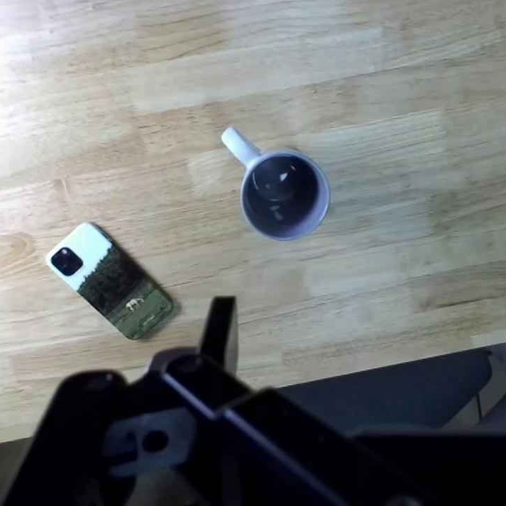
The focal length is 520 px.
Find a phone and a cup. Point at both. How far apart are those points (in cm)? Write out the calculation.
Phone: pixel (109, 280), depth ≈ 61.9 cm
Cup: pixel (285, 197), depth ≈ 59.7 cm
Difference across the image ≈ 23.2 cm
Depth difference = 61.9 - 59.7 = 2.2 cm
Total distance = √(difference across the image² + depth difference²) = √(23.2² + 2.2²) = 23.3 cm
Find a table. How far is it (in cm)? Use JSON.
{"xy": [496, 197], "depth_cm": 63.5}
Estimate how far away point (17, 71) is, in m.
0.547
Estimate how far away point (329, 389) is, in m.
1.159
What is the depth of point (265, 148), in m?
0.593
